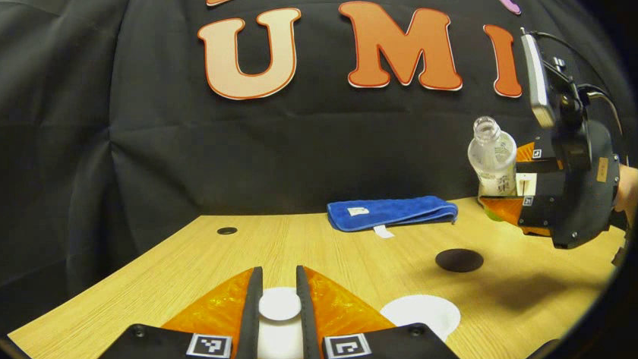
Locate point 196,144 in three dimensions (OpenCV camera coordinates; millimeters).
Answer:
(-347, -112, 621)

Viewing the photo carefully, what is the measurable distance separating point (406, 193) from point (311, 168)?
296 millimetres

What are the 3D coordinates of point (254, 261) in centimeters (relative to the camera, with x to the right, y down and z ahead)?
(-11.8, 18.0, 42.8)

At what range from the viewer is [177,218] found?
670mm

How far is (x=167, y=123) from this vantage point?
0.591 m

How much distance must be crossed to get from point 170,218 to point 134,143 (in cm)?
29.4

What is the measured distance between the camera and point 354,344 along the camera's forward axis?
0.222 feet

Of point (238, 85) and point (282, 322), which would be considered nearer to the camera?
point (282, 322)

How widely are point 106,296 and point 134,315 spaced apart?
0.249 ft

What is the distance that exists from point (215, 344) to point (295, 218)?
2.032 feet

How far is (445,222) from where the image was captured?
0.559 meters

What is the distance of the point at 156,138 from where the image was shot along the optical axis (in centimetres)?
59.2

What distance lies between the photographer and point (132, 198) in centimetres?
60.2

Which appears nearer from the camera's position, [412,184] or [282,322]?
[282,322]

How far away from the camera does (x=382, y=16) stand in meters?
0.540

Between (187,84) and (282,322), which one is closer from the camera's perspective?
(282,322)

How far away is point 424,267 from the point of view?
14.77 inches
